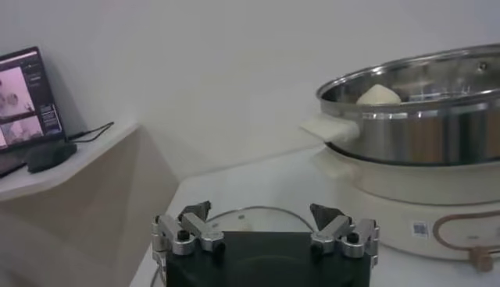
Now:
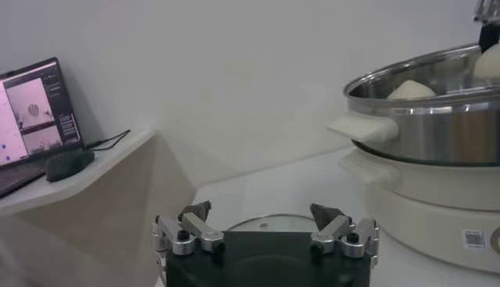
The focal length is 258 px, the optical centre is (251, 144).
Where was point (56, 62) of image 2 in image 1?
[37, 52]
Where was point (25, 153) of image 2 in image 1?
[4, 143]
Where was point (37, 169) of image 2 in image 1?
[17, 160]
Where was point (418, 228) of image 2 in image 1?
[376, 219]
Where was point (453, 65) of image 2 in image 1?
[414, 73]
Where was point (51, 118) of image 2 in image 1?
[32, 109]
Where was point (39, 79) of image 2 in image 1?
[18, 68]
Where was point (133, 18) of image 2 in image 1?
[117, 11]
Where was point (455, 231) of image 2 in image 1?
[406, 222]
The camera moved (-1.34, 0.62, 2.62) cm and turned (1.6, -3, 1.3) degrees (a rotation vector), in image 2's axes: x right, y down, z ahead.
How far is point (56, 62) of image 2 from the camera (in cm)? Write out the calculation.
In image 1: (37, 52)
Lens distortion: small
With the camera's turn undone = (37, 52) rotated by (-1.6, 3, -1.3) degrees = (59, 68)
Shift in y = 68 - 62 = 6 px, too small to triangulate
Depth: about 66.8 cm
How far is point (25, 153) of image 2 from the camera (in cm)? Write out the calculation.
In image 1: (4, 143)
Lens distortion: small
With the camera's turn undone = (4, 143) rotated by (-1.6, 3, -1.3) degrees = (29, 155)
Shift in x = 29 - 25 = 4 px, too small to triangulate
Depth: about 71.4 cm
